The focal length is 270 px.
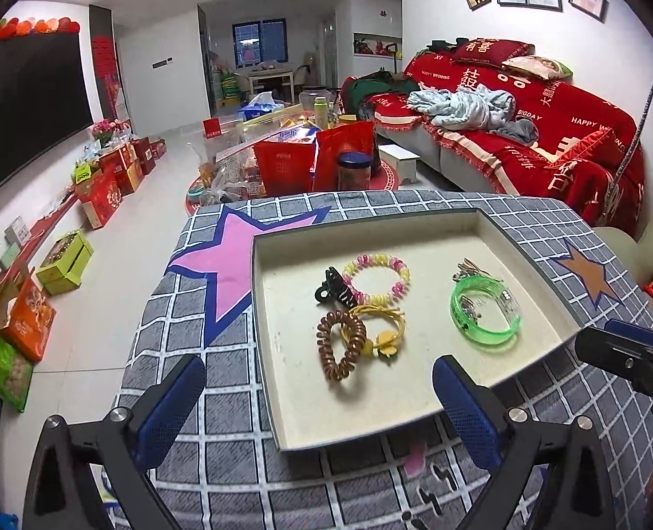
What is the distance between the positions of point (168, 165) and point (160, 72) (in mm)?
2380

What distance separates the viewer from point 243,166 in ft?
2.328

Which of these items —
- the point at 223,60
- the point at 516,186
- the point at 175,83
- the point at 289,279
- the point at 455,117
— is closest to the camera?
the point at 289,279

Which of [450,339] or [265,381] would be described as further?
[450,339]

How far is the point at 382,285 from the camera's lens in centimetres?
26.3

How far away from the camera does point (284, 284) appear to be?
271 millimetres

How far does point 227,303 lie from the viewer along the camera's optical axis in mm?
254

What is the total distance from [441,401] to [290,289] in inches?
7.55

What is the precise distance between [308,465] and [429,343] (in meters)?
0.136

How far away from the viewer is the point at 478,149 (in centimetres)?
110.7

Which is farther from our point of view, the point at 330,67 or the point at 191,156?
the point at 330,67

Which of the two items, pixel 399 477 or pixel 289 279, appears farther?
pixel 289 279

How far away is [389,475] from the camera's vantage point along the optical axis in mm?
138

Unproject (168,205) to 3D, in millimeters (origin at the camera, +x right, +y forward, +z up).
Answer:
(-1099, 1654, 431)

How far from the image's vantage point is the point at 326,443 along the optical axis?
128 mm

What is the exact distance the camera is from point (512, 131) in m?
1.174

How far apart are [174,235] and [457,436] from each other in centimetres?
155.9

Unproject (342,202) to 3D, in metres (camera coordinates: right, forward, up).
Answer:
(0.023, 0.393, 0.091)

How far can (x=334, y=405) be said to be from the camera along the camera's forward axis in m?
0.179

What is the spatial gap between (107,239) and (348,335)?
1.872 meters

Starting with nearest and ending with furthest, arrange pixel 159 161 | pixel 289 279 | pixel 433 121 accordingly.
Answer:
pixel 289 279 < pixel 433 121 < pixel 159 161

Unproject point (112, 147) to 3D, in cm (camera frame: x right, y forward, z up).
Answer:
(-181.9, 166.0, 104.1)

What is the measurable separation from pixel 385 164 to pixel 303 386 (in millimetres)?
1004
